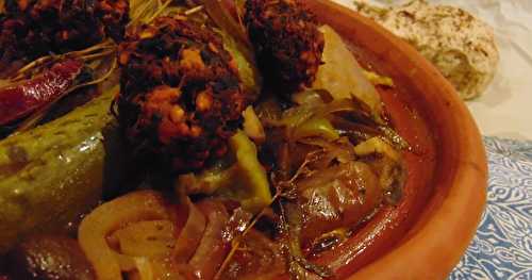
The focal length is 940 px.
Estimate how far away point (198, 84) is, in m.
0.358
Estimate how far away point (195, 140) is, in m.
0.357
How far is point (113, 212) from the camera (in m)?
0.366
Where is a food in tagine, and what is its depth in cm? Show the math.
Location: (179, 93)
Endpoints: (161, 17), (197, 169)
Apparent span = √((197 - 161)² + (169 - 17)²) = 156 px
Physical span ≈ 6.0 cm
Depth = focal length × physical span / apparent span = 940 × 6.0 / 156 = 36.2 cm
